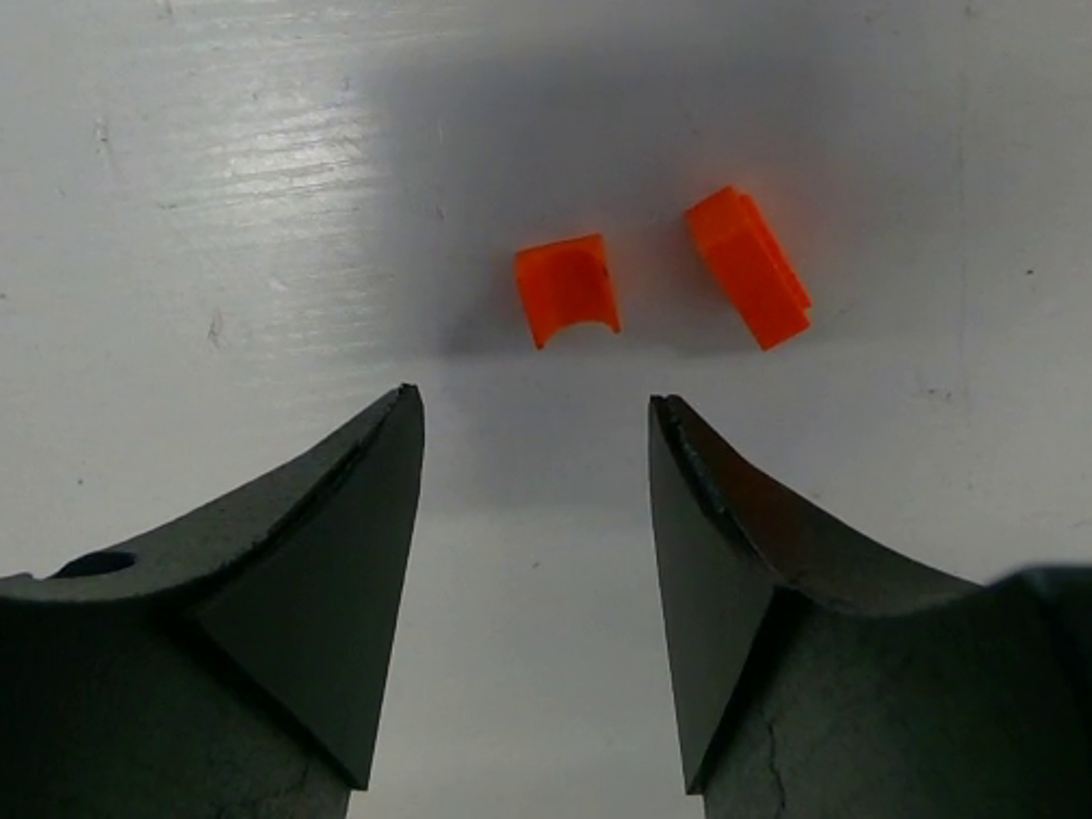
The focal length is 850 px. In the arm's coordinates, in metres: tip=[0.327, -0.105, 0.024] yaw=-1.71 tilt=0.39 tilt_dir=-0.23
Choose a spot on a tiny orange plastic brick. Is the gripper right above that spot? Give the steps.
Tiny orange plastic brick: pixel (562, 276)
Going straight down, the gripper lands at: (533, 350)
Offset right in the picture ≈ 0.006 m
Offset up in the picture ≈ 0.018 m
Picture right, in the arm's axes = (cos(yaw), sin(yaw)) = (cos(-1.71), sin(-1.71)) = (-0.139, -0.990)
Picture up, in the arm's axes = (-sin(yaw), cos(yaw)) = (0.990, -0.139)
Move = offset right × picture right + offset up × picture up = 0.006 × (-0.139, -0.990) + 0.018 × (0.990, -0.139) = (0.017, -0.008) m
New position = tip + move = (0.327, -0.105) + (0.017, -0.008) = (0.344, -0.113) m
Length of the move = √(0.017² + (-0.008)²) = 0.019 m
Lined up (within 0.02 m)? 0.019 < 0.02, so yes
